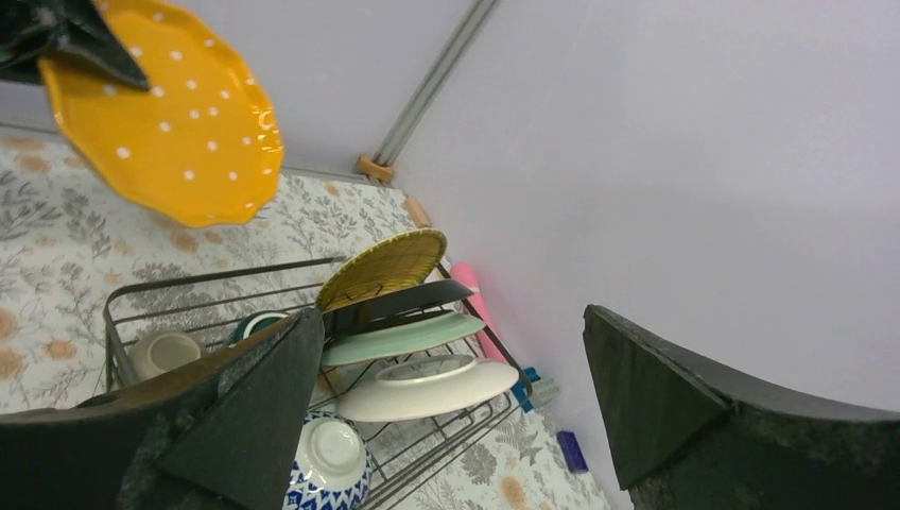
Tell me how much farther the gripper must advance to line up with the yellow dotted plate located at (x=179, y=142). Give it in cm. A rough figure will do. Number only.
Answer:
23
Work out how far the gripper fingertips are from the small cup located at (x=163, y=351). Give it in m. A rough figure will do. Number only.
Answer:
0.34
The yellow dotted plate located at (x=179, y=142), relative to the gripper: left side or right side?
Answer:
left
